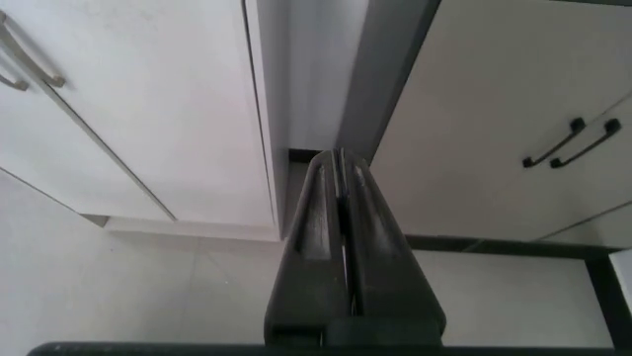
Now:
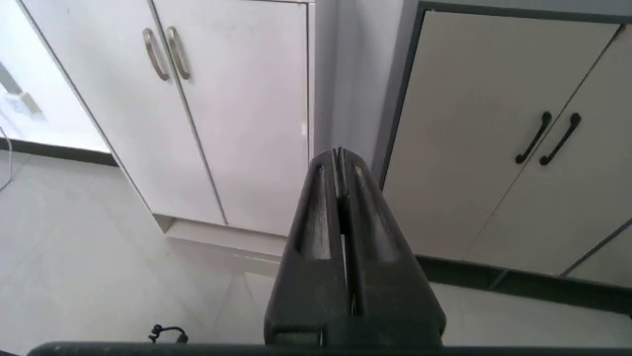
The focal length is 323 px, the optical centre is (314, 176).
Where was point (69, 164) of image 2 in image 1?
out of view
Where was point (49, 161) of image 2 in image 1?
out of view
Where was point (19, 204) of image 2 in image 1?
out of view
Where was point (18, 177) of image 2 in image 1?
out of view
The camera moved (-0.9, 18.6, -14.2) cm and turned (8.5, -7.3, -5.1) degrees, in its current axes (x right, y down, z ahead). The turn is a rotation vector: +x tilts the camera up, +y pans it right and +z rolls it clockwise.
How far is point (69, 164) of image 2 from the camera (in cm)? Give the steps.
Match in image 1: out of view, so can't triangulate
Depth ≈ 128.3 cm
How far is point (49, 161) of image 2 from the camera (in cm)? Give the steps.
Match in image 1: out of view, so can't triangulate
Depth ≈ 129.7 cm
